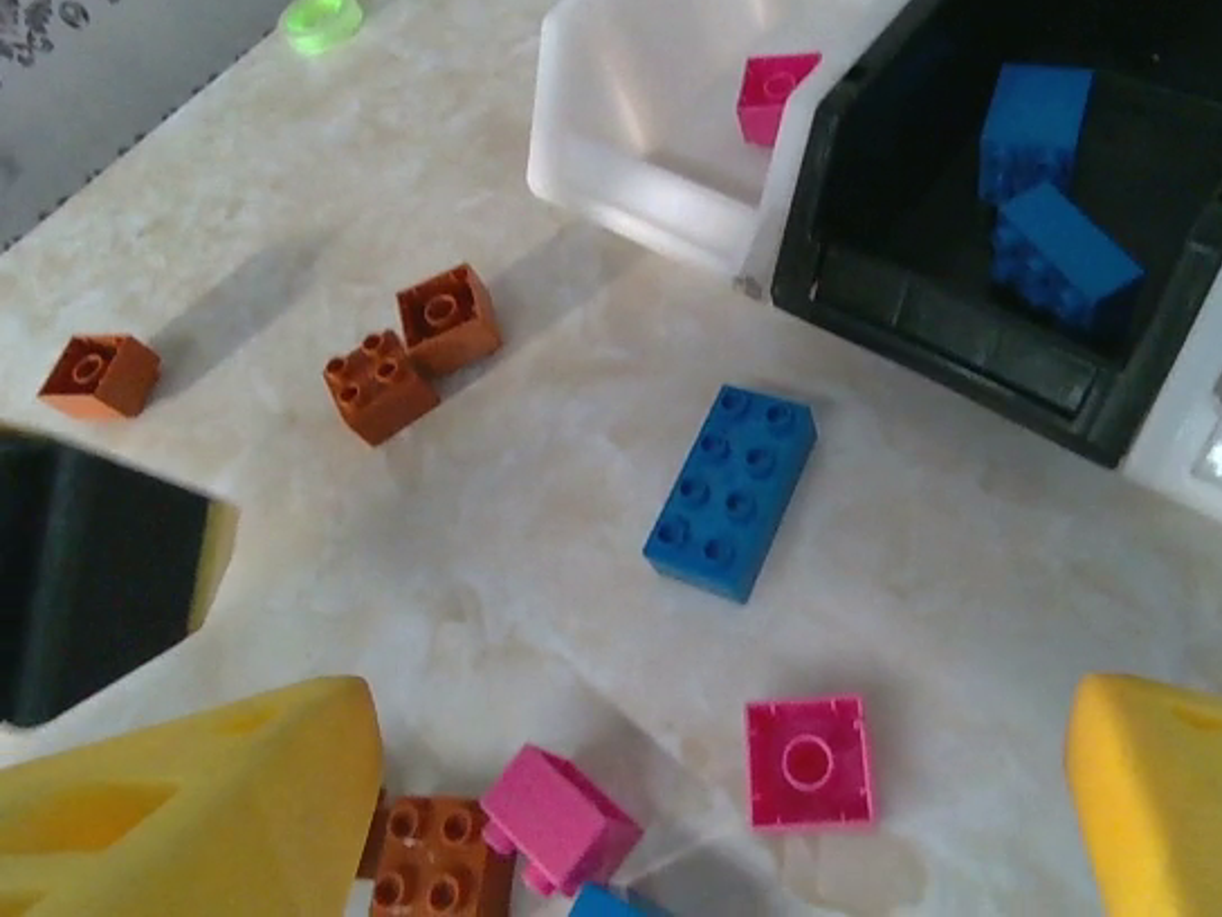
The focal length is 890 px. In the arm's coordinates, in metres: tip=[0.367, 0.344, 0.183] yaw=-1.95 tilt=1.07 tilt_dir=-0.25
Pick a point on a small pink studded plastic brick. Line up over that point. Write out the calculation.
Small pink studded plastic brick: at (812, 781)
Where the gripper would land: (874, 879)
Error right in the picture ≈ -0.011 m
Error up in the picture ≈ 0.020 m
Picture right, in the arm's axes = (cos(yaw), sin(yaw)) = (cos(-1.95), sin(-1.95)) = (-0.370, -0.929)
Picture up, in the arm's axes = (-sin(yaw), cos(yaw)) = (0.929, -0.370)
Move = error right × picture right + error up × picture up = -0.011 × (-0.370, -0.929) + 0.020 × (0.929, -0.370) = (0.023, 0.003) m
Target = tip + move = (0.367, 0.344) + (0.023, 0.003) = (0.390, 0.347) m
Length of the move = √(0.023² + 0.003²) = 0.023 m
Already lined up (within 0.02 m)? 0.023 ≥ 0.02, so no
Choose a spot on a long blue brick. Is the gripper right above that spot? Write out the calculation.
Long blue brick: at (715, 529)
Where the gripper would land: (874, 879)
Error right in the picture ≈ -0.036 m
Error up in the picture ≈ 0.093 m
Picture right, in the arm's axes = (cos(yaw), sin(yaw)) = (cos(-1.95), sin(-1.95)) = (-0.370, -0.929)
Picture up, in the arm's axes = (-sin(yaw), cos(yaw)) = (0.929, -0.370)
Move = error right × picture right + error up × picture up = -0.036 × (-0.370, -0.929) + 0.093 × (0.929, -0.370) = (0.100, -0.001) m
Target = tip + move = (0.367, 0.344) + (0.100, -0.001) = (0.467, 0.343) m
Length of the move = √(0.100² + (-0.001)²) = 0.100 m
Lined up (within 0.02 m)? 0.100 ≥ 0.02, so no
